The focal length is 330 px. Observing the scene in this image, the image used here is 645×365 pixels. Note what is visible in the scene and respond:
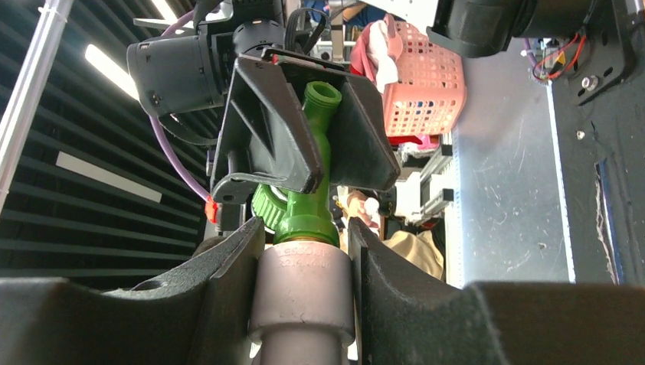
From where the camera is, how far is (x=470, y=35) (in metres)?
0.329

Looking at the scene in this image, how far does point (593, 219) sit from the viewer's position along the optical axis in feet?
1.043

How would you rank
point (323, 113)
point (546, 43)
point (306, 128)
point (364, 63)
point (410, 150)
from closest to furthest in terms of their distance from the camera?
1. point (306, 128)
2. point (323, 113)
3. point (546, 43)
4. point (364, 63)
5. point (410, 150)

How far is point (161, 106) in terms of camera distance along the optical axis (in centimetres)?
23.8

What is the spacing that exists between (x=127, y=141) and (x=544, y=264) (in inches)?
114.38

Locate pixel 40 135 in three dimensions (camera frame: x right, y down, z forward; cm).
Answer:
(-162.9, -27.0, 186.8)

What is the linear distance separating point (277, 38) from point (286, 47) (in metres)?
0.020

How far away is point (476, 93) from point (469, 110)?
43 millimetres

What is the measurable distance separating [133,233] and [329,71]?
310.9cm

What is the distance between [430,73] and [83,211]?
2.483 m

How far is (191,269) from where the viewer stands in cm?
8.4

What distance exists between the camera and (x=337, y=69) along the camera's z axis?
0.188 metres

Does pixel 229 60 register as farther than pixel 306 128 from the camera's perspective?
Yes

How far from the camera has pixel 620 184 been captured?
29.0cm

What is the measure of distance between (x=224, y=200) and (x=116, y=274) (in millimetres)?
2981

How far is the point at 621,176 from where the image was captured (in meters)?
0.290

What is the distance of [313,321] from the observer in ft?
0.329

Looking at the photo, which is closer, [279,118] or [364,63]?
[279,118]

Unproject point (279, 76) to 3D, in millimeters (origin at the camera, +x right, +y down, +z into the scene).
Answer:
(-20, -49, 153)

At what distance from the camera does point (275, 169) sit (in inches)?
5.78

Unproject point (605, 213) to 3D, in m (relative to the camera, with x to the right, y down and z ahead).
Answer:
(0.261, 0.029, 0.303)

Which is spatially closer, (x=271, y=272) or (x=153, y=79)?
(x=271, y=272)

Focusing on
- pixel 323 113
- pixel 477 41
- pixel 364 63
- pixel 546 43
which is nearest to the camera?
pixel 323 113
